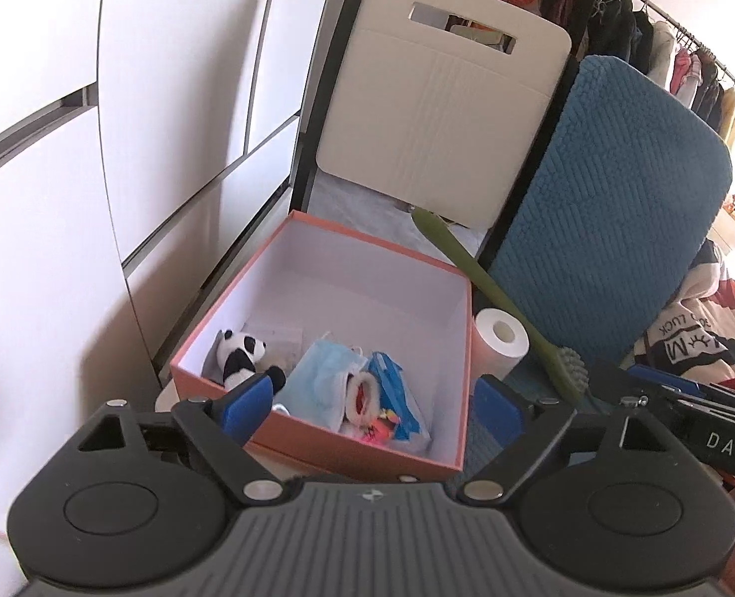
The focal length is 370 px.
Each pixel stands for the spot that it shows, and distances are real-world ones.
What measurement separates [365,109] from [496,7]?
0.252 meters

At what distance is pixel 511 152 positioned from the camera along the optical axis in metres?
0.483

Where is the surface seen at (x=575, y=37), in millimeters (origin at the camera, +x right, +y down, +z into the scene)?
(792, -1002, 1020)

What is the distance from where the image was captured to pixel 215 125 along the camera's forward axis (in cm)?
52.4

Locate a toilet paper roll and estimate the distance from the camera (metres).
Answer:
(500,341), 0.513 metres

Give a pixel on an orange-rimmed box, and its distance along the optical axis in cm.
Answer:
[326,232], 59.6 cm

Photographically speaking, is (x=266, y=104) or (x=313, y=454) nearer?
(x=313, y=454)

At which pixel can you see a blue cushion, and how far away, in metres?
(610, 219), 0.488 metres

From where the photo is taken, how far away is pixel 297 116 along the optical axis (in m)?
0.907

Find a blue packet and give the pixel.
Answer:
(393, 396)

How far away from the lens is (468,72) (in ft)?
1.447

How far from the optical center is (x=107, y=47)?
9.26 inches

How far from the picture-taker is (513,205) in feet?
1.712

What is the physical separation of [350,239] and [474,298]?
0.222 metres

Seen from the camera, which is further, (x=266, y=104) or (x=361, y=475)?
(x=266, y=104)

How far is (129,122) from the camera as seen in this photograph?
329mm

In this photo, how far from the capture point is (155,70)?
12.83 inches

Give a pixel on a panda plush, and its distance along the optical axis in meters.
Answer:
[238, 361], 0.438 meters

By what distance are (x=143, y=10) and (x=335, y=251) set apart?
1.518ft

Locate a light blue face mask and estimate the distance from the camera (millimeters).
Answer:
[321,379], 465 millimeters

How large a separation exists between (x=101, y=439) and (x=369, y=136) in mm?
543

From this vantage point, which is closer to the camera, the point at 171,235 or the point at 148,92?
the point at 148,92

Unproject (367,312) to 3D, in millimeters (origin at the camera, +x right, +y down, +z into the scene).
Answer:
(-1, 24, 627)
